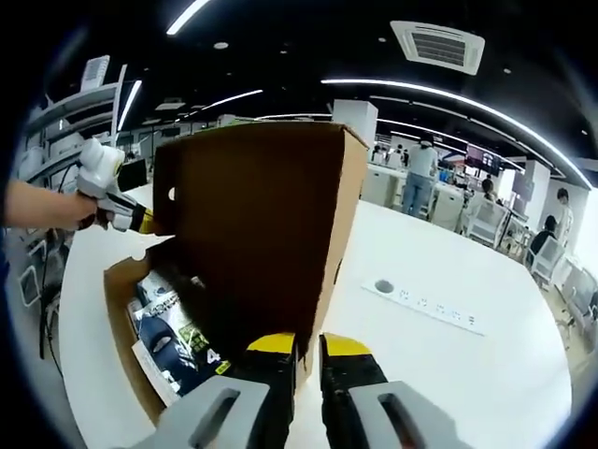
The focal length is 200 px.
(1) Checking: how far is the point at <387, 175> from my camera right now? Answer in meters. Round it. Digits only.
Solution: 2.74
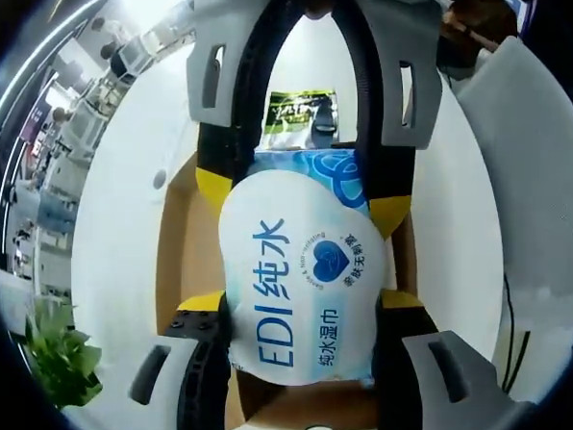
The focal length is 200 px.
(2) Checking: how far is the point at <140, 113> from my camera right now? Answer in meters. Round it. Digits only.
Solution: 0.48
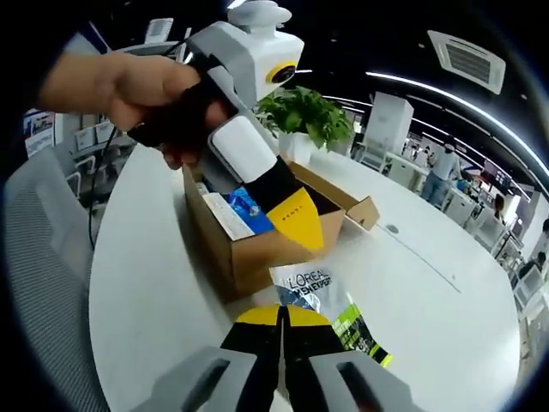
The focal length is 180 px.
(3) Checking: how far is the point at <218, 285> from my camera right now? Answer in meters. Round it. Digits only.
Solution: 0.20
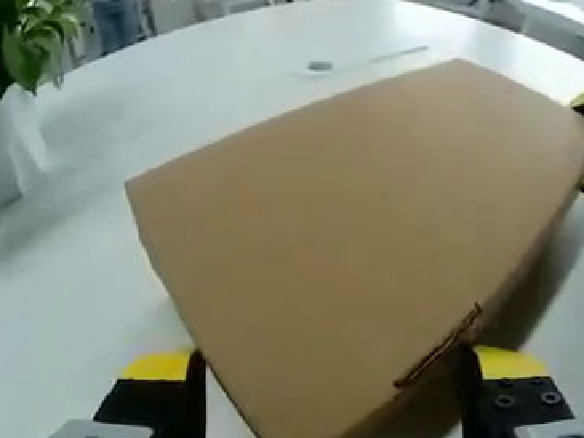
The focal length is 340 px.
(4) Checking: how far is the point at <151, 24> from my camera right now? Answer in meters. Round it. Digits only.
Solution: 2.49
